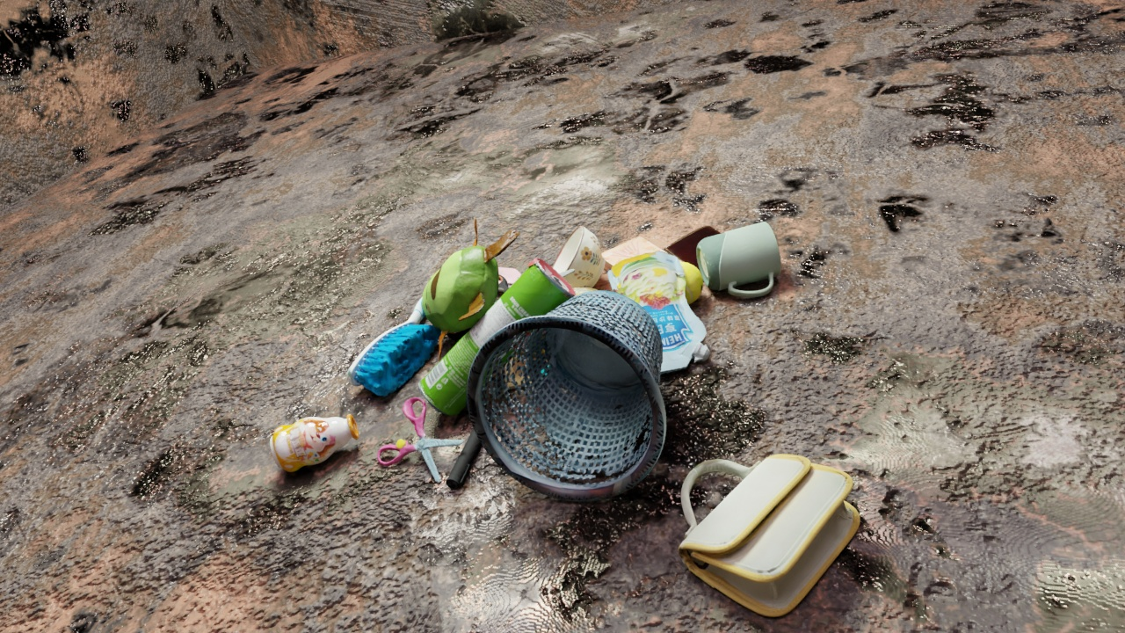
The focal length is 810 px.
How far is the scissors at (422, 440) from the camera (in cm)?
102.9
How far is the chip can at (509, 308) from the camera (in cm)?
106.4
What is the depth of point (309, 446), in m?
1.035
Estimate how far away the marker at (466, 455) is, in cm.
101.8
